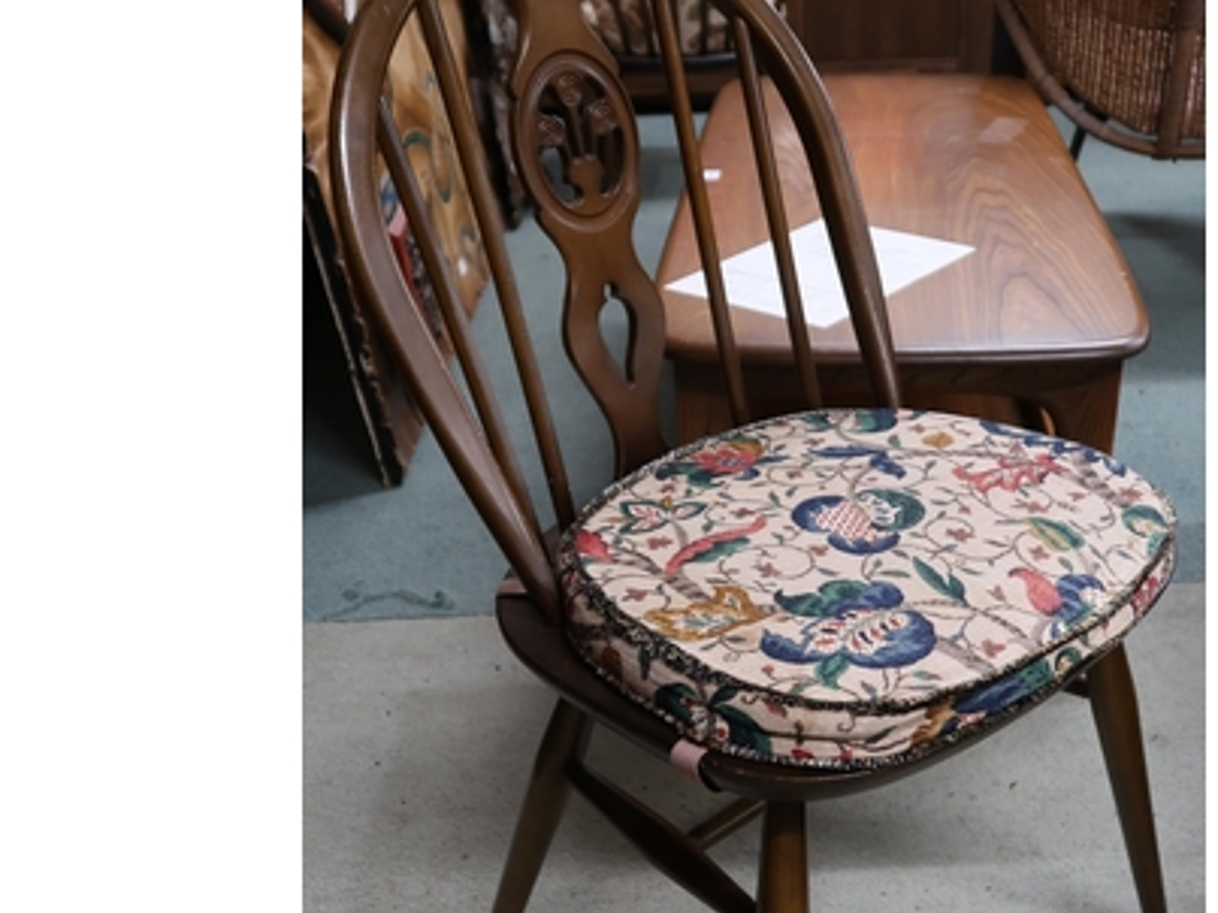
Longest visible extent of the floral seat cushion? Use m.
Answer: About 0.38 m
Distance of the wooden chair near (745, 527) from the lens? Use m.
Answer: About 1.33 m
